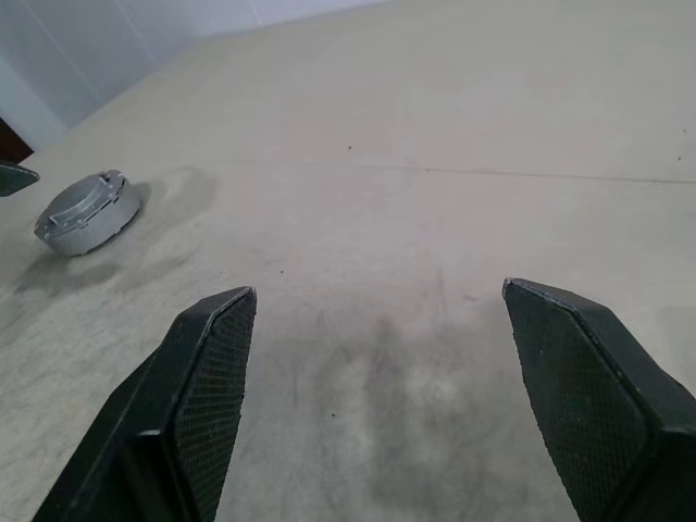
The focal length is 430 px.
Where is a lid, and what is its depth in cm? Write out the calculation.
Position in the image: (88, 212)
Edges: (51, 248), (126, 178)
Size in pixels = √((126 - 51)² + (248 - 178)²) = 103 px
Real size ≈ 7.8 cm
Depth = focal length · real size / size in pixels = 430 · 7.8 / 103 = 32.6 cm
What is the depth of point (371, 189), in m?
0.27
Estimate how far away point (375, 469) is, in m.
0.15
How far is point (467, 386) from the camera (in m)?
0.16
